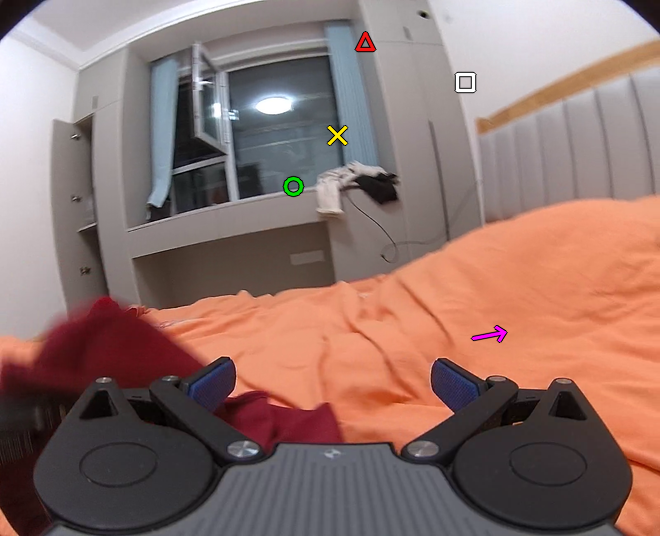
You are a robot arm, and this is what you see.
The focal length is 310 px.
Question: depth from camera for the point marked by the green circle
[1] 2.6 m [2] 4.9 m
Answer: 1

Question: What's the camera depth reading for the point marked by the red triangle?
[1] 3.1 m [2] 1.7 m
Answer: 2

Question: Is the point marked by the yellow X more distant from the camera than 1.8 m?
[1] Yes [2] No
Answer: 1

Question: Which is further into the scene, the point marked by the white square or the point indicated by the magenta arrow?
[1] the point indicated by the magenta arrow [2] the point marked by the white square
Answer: 2

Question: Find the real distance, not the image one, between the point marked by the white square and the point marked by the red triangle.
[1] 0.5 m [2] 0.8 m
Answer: 2

